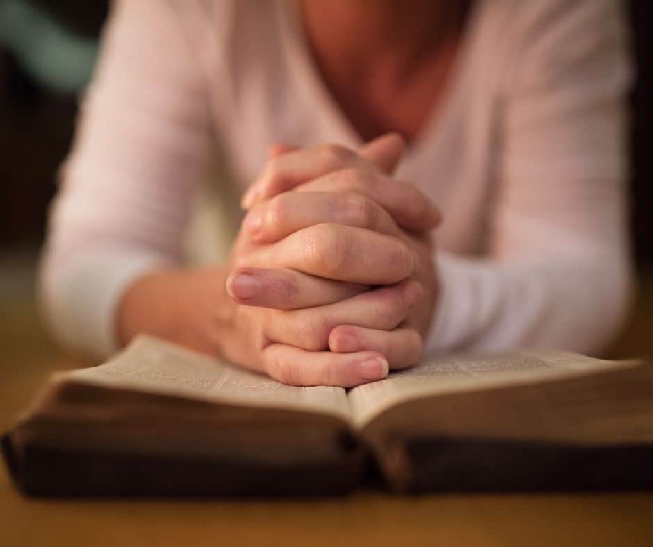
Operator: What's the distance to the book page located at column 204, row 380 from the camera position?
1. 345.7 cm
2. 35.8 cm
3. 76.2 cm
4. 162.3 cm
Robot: 2.
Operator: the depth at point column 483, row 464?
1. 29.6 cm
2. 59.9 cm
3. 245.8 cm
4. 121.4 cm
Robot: 1.
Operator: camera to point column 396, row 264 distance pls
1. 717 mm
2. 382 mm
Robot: 2.
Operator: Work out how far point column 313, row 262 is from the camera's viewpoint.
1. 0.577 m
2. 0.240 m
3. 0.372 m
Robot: 3.
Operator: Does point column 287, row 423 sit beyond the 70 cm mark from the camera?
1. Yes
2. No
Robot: 2.
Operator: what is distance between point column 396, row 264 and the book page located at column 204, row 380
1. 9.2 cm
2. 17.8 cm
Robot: 1.
